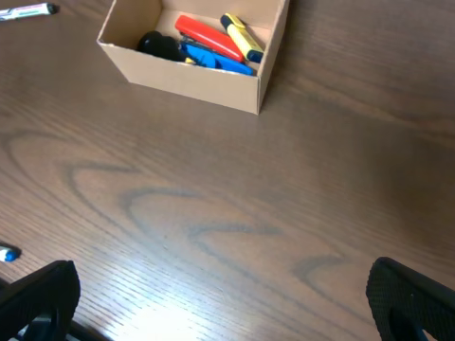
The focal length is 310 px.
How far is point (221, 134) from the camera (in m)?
0.410
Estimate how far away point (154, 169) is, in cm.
40.8
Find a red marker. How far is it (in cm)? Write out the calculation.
Pixel: (194, 28)
Edge pixels: (177, 20), (242, 54)
Size in pixels = √((242 - 177)² + (54 - 20)²) = 73 px
Actual size ≈ 9.9 cm
Distance = focal length · actual size / size in pixels = 310 · 9.9 / 73 = 42.0 cm
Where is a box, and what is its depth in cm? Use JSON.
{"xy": [226, 88], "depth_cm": 36.0}
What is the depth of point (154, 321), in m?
0.366
